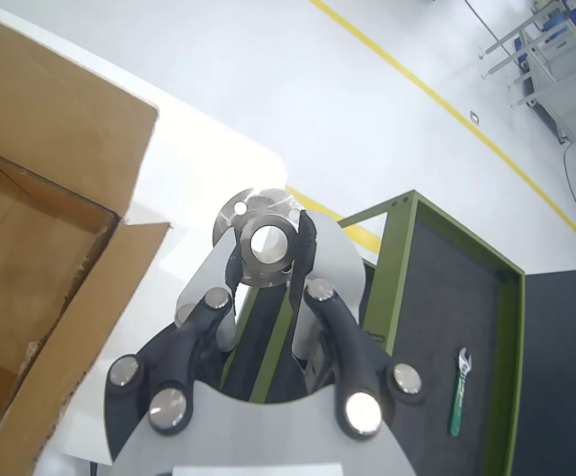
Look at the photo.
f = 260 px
As for the spot at 279,70 and the metal flange @ 253,203, the farther away is the spot at 279,70.
As for the spot at 159,9 and the spot at 69,48, the farther away is the spot at 159,9.
As for the spot at 517,172 and the spot at 110,69, the farther away is the spot at 517,172.
As for the spot at 228,259 and the spot at 341,98, the farther away is the spot at 341,98.
The 3D distance between the metal flange @ 253,203 and the spot at 279,70 comes to 1.580 metres.
